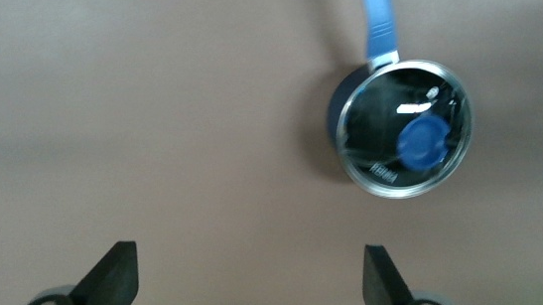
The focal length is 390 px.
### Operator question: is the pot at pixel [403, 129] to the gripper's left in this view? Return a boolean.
False

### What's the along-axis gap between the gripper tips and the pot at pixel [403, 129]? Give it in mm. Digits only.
265

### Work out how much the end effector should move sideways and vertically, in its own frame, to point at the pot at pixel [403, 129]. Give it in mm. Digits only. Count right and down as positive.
[152, -29]

